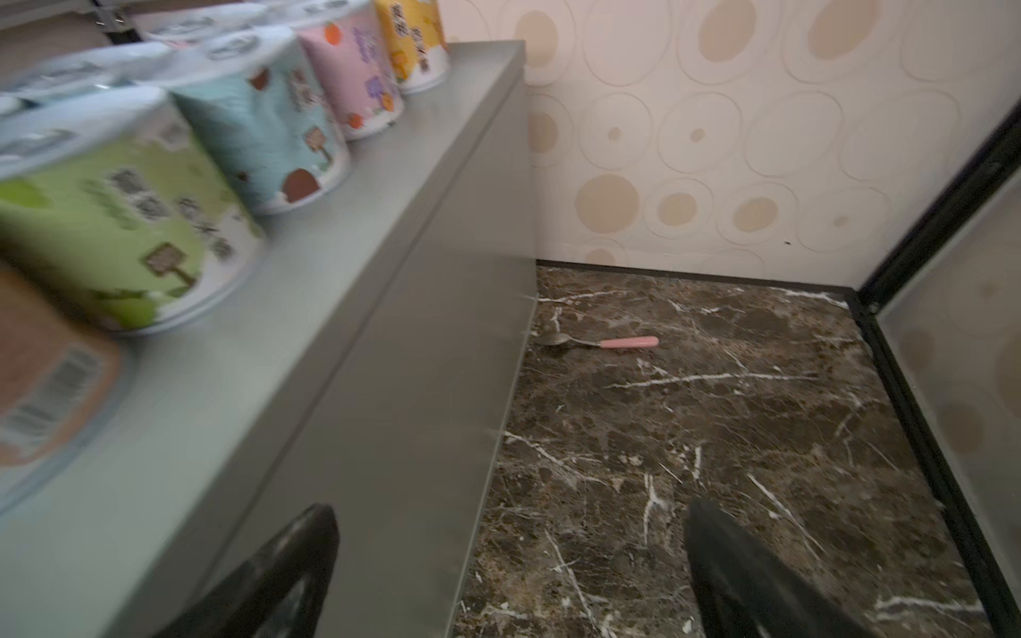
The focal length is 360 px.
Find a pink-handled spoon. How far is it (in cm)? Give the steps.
Position in the image: (547, 340)
Opposite edges: (535, 338), (658, 343)
Span in the image = √((658 − 535)² + (343 − 338)²) = 123 px
Physical span ≈ 18.0 cm
Depth = focal length × physical span ÷ span in the image = 360 × 18.0 ÷ 123 = 52.7 cm
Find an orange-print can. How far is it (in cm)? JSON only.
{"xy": [406, 34], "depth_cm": 26.2}
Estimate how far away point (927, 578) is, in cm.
34.0
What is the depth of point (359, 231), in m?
0.17
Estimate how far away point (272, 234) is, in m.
0.18
